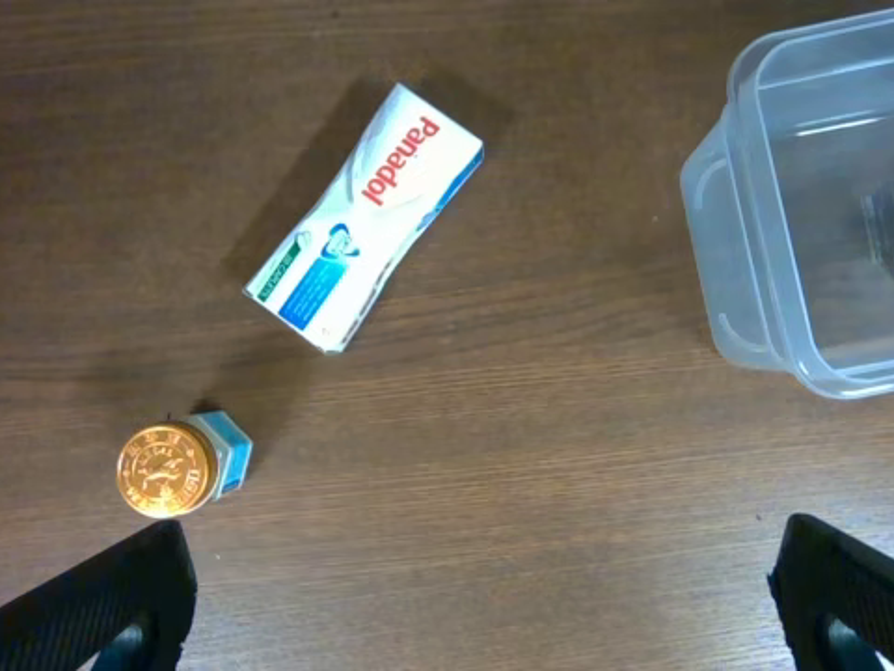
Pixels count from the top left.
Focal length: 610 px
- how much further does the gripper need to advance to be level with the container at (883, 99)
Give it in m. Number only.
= 0.241
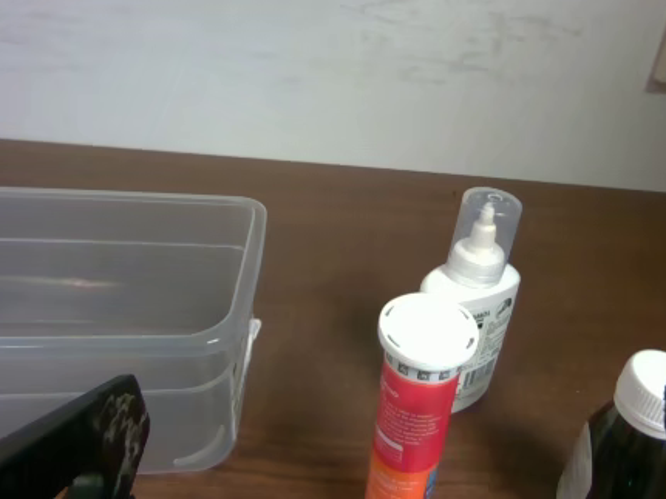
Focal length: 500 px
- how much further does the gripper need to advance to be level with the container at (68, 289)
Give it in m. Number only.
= 0.202
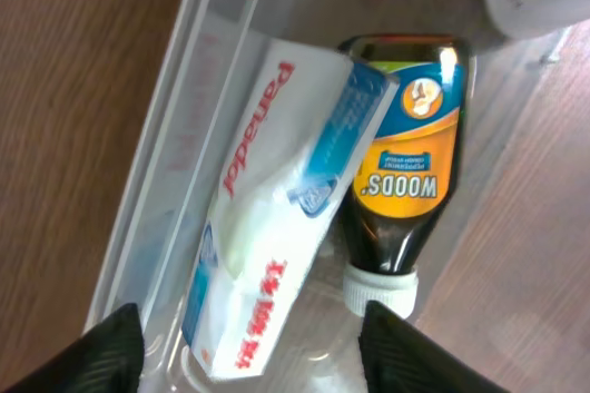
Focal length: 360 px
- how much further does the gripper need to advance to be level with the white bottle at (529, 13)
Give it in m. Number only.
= 0.079
